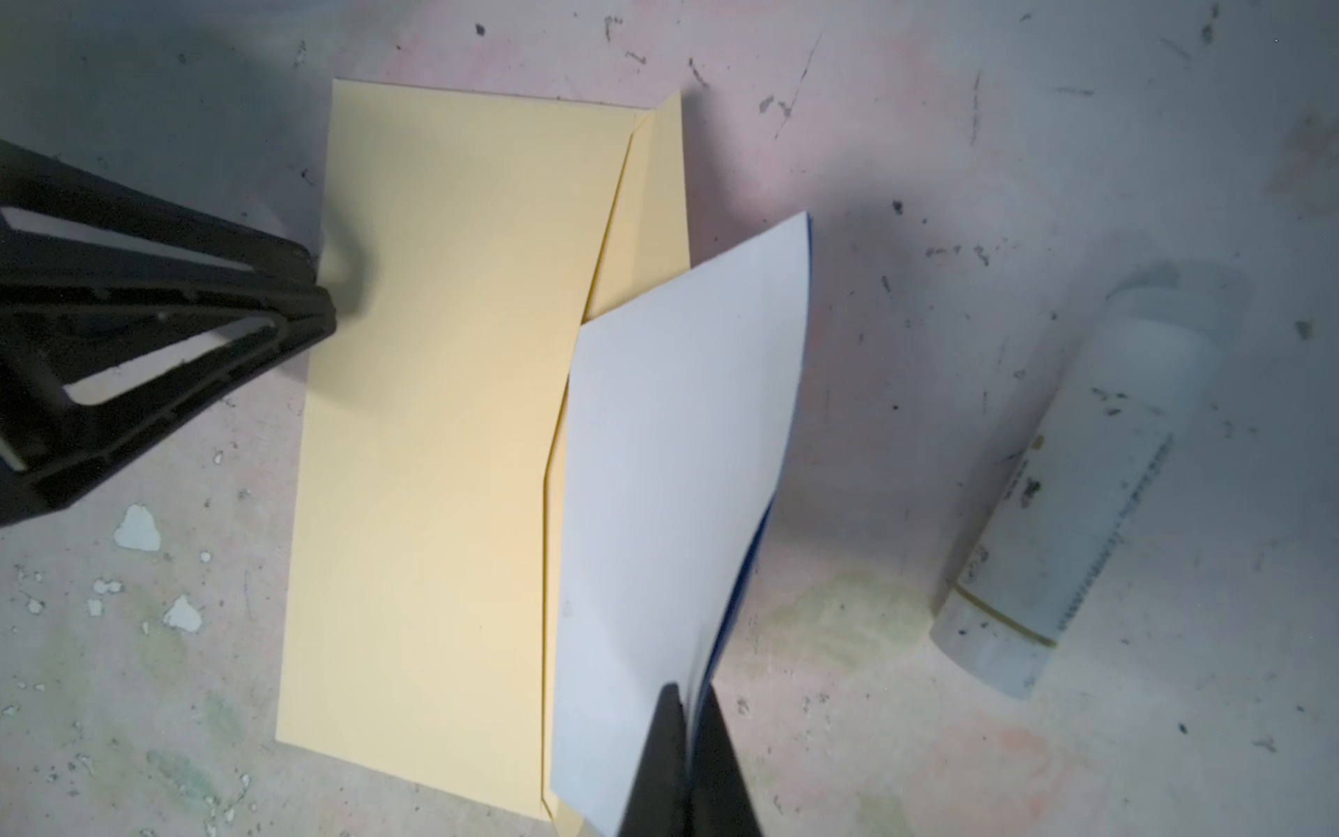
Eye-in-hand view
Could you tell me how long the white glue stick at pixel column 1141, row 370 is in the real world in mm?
120 mm.
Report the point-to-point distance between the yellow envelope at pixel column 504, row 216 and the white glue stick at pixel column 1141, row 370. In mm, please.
177 mm.
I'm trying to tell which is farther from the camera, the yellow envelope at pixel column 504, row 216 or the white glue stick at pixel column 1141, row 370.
The yellow envelope.
